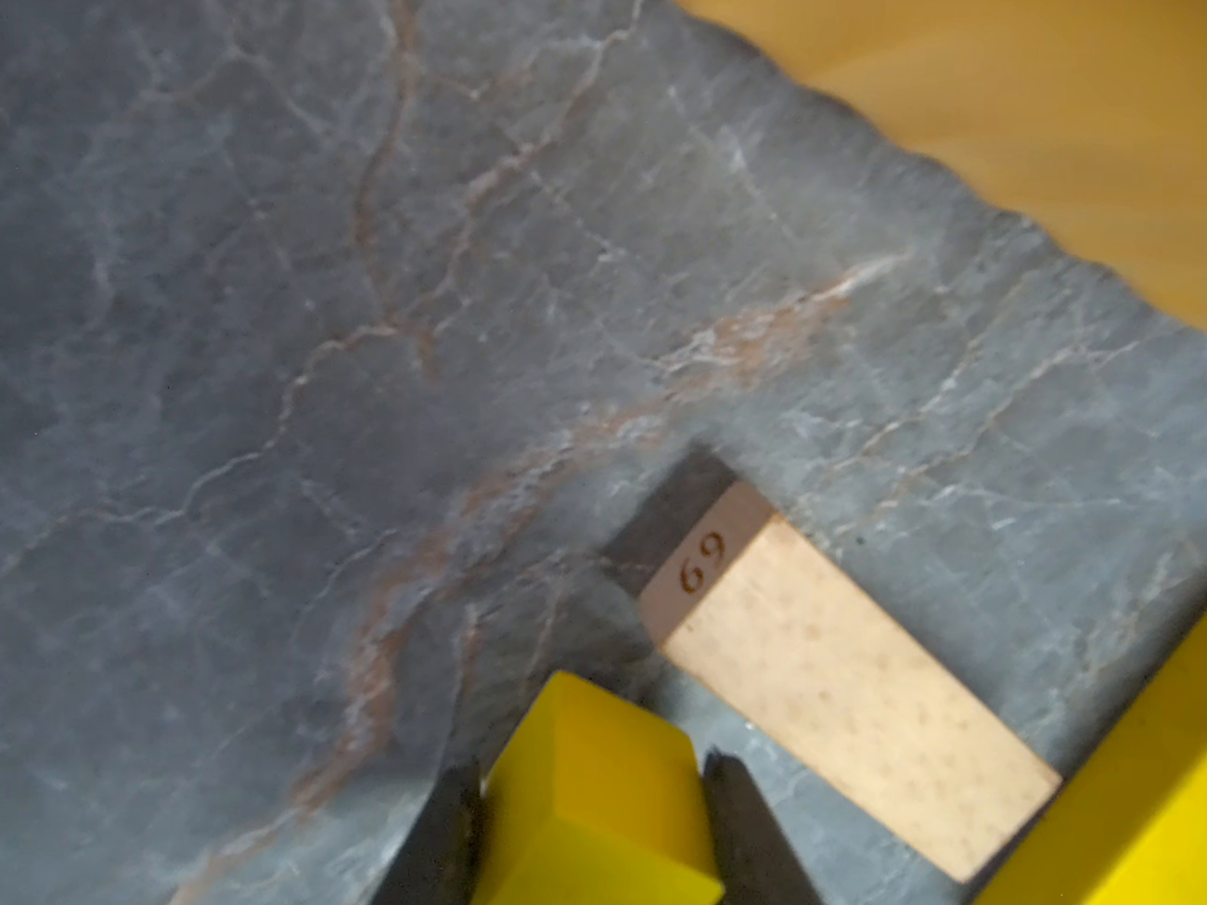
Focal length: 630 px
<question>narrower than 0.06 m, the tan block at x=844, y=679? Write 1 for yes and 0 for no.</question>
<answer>1</answer>
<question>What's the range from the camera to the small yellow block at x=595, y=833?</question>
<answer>approximately 7.1 cm</answer>
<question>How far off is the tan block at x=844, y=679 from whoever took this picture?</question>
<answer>approximately 9.3 cm</answer>
